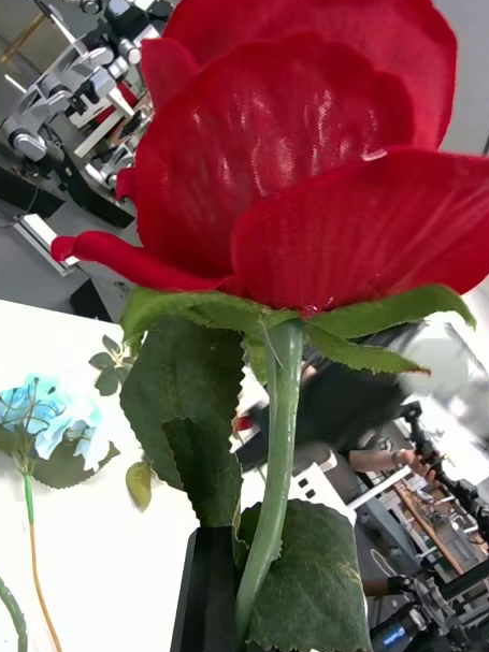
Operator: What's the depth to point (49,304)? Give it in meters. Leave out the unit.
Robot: 2.101
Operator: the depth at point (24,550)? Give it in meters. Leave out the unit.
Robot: 0.357
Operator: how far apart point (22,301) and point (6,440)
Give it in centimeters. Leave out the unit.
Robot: 175.1
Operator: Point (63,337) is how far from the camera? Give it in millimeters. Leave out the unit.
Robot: 620
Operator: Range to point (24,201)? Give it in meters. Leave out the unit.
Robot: 2.439
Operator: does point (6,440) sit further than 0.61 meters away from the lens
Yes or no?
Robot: no
